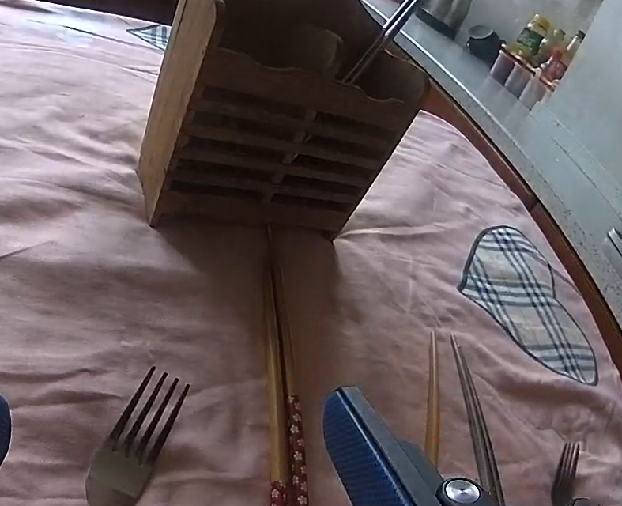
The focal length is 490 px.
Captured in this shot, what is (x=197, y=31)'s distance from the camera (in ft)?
0.728

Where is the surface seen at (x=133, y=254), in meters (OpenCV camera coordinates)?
(-0.095, 0.001, 0.250)

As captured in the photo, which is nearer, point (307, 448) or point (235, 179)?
point (307, 448)

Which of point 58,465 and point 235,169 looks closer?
point 58,465

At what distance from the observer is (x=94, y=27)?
446 millimetres

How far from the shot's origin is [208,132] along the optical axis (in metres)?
0.247

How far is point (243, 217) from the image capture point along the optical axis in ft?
1.001

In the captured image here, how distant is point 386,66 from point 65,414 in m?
0.278

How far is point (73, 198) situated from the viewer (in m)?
0.255

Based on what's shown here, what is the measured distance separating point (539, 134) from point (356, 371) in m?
0.821

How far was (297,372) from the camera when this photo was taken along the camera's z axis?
0.251m

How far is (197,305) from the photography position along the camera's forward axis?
0.248m

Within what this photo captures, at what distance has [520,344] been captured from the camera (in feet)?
1.279

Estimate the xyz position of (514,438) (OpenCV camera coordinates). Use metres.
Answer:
(0.150, 0.122, 0.302)

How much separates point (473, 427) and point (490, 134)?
570 millimetres

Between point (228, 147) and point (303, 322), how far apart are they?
106mm

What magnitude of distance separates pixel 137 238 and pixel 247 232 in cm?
7.5

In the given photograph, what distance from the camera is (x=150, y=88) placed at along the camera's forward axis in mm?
394

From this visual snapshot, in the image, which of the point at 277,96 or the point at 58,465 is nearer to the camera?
the point at 58,465

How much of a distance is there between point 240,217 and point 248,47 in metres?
0.106

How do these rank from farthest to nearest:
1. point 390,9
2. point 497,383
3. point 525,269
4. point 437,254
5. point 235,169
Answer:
point 390,9 → point 525,269 → point 437,254 → point 497,383 → point 235,169

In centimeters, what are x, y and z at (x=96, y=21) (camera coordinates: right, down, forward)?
(-22.0, -26.0, 45.8)

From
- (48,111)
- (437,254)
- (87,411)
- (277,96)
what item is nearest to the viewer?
(87,411)
